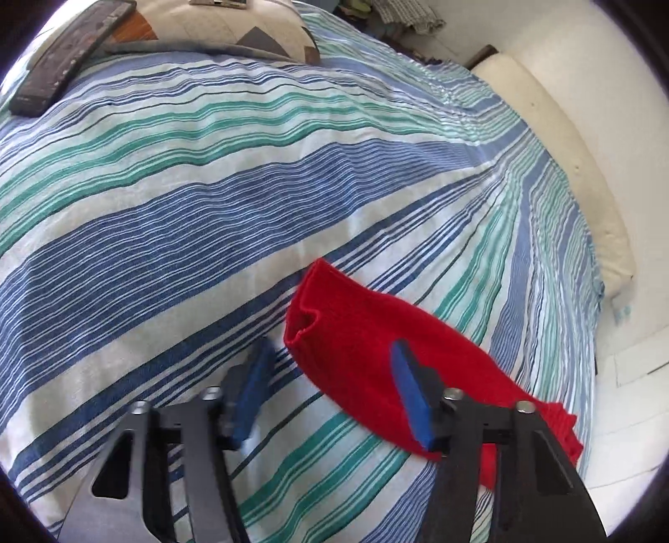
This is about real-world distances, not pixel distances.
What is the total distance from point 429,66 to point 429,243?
151.4 cm

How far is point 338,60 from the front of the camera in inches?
10.65

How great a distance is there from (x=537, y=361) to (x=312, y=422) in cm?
31.3

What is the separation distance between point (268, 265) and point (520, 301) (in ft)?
0.99

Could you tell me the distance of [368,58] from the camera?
0.38 meters

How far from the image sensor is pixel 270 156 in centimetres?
14.0

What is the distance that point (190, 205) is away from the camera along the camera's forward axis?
0.341 ft

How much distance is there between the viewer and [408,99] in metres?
0.36

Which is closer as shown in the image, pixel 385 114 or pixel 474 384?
pixel 474 384

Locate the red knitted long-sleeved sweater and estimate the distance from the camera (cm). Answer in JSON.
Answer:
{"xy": [356, 346], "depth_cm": 12.2}

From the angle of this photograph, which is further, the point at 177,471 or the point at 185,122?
the point at 185,122

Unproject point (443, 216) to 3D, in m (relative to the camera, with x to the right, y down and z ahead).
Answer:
(0.101, -0.055, 0.212)

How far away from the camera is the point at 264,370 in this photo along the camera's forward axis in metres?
0.09

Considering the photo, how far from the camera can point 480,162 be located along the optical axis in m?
0.43

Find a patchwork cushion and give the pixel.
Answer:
(234, 25)

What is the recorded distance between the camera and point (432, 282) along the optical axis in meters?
0.17

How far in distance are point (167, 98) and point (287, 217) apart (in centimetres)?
12.4

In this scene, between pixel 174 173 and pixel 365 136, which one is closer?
pixel 174 173

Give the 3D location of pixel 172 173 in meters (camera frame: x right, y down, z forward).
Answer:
(-0.078, -0.051, 0.103)
